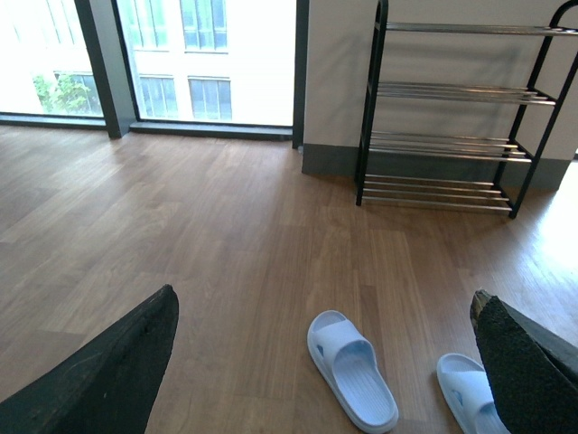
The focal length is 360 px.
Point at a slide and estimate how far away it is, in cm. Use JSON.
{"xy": [352, 371], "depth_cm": 60.4}
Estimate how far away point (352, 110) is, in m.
1.19
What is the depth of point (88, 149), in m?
1.55
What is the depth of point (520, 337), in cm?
8.0
